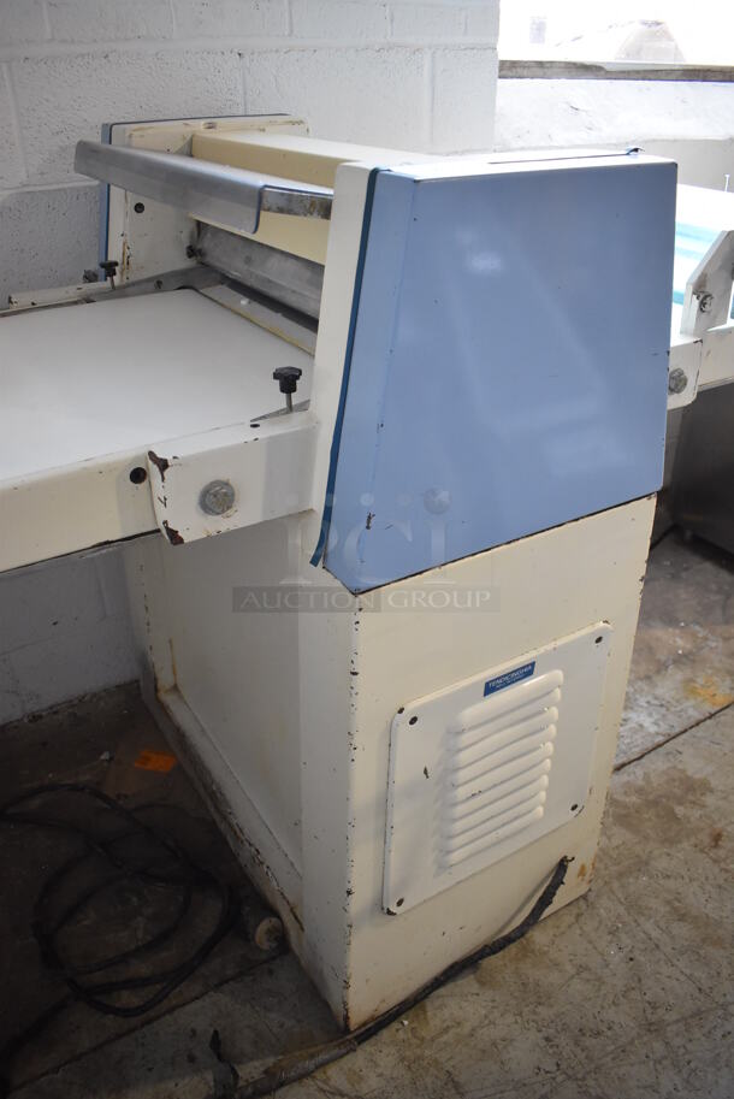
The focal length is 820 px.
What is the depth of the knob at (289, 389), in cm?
77.6
